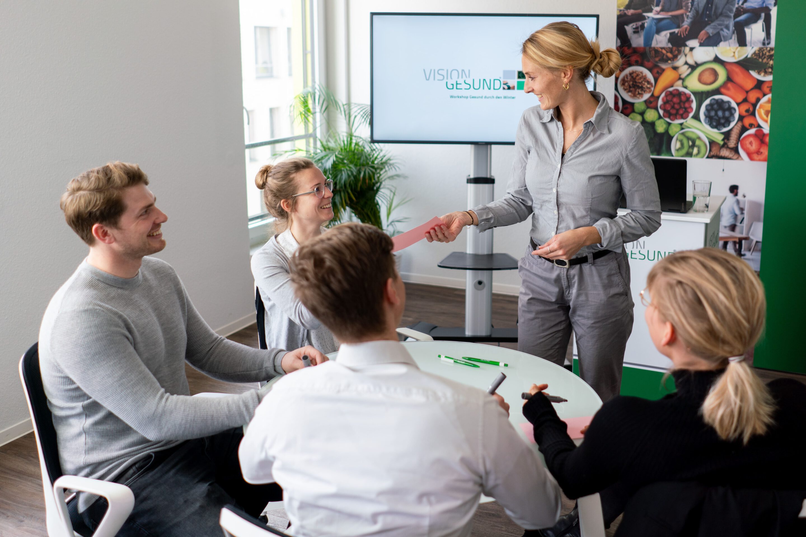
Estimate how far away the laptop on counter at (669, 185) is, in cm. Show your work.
Endpoints: (668, 158), (675, 212)
Actual size ≈ 25.0 cm
Size in the image = √((675 - 668)² + (212 - 158)²) = 54 px
Focal length ≈ 690 px
Depth = focal length × actual size / size in the image = 690 × 25.0 / 54 = 319.4 cm
